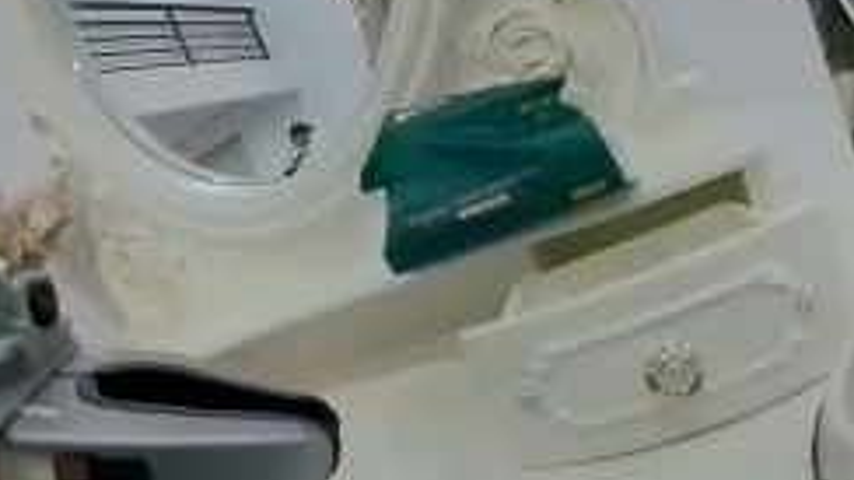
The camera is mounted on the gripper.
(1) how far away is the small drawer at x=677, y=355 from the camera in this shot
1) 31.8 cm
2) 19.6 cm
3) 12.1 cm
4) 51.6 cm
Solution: 2)
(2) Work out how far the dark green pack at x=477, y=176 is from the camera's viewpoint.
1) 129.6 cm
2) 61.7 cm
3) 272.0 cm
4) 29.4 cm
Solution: 4)
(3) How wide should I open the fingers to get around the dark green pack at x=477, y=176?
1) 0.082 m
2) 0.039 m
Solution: 1)
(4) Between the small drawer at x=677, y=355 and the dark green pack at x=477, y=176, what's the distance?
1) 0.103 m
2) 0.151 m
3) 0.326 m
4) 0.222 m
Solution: 2)
